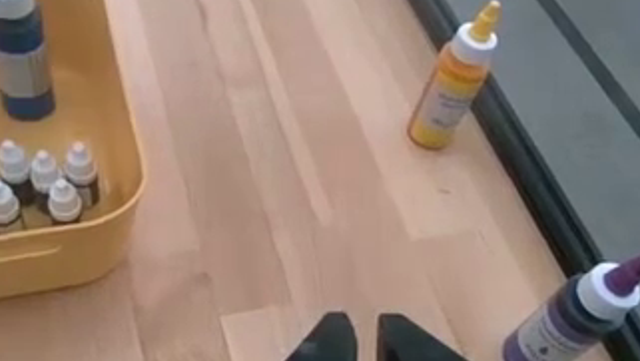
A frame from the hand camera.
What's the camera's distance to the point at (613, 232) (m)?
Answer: 1.625 m.
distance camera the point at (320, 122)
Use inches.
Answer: 19.5 in.
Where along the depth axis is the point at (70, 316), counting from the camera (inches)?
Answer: 13.9 in.
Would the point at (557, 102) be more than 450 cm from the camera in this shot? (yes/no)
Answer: No.
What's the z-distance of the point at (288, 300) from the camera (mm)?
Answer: 392 mm.
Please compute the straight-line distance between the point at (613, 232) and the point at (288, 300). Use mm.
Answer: 1441 mm.
